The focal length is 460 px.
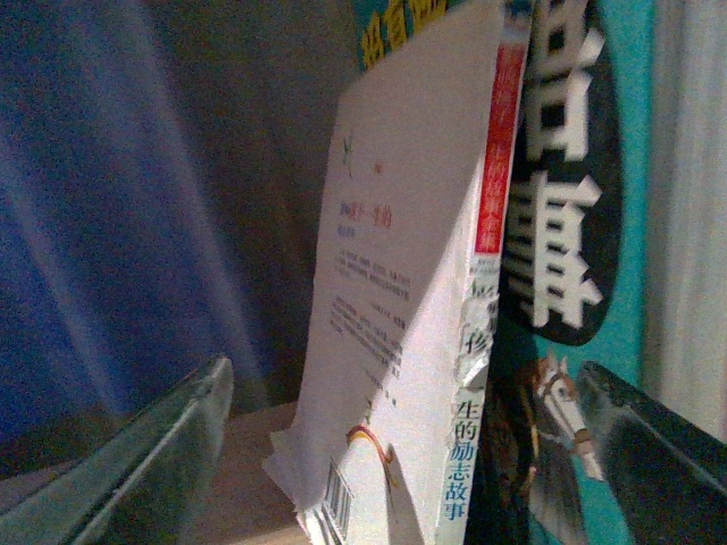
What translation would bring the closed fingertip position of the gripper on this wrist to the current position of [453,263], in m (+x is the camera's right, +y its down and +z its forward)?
(0.014, -0.025, 0.011)

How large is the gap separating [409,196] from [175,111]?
331 mm

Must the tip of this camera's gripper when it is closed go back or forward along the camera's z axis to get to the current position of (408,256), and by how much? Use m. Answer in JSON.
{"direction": "forward", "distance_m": 0.036}

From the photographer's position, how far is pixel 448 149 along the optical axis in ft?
0.381

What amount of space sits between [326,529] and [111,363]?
12.86 inches

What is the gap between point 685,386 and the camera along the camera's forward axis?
10.2cm

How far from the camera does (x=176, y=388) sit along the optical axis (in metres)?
0.086

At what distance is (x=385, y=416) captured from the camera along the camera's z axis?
0.500 feet

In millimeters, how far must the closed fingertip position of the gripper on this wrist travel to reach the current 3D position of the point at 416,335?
32

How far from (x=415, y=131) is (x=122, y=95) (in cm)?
34.9

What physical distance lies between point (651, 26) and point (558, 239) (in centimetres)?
4.5

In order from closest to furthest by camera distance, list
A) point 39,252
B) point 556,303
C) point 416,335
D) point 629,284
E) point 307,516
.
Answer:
point 629,284 → point 556,303 → point 416,335 → point 307,516 → point 39,252

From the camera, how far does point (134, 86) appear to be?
381 millimetres

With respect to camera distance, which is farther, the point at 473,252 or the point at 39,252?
the point at 39,252

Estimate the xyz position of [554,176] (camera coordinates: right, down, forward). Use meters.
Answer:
(0.044, -0.024, 0.104)

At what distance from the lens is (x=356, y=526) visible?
6.88 inches

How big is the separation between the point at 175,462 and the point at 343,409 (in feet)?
0.390

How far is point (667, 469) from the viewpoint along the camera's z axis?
7.5 cm

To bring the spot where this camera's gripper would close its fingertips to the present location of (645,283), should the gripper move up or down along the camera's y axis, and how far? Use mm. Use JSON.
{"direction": "up", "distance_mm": 21}

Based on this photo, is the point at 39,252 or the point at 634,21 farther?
the point at 39,252

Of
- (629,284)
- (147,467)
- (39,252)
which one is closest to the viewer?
(147,467)

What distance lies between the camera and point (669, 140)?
86 mm

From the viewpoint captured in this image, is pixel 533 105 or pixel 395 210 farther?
pixel 395 210

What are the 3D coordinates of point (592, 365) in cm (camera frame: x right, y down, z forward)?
(4.9, 1.8, 9.7)

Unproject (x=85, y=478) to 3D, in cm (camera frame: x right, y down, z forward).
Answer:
(-4.0, 2.9, 6.5)

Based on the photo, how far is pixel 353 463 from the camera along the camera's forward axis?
17.9cm

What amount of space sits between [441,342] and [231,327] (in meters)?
0.362
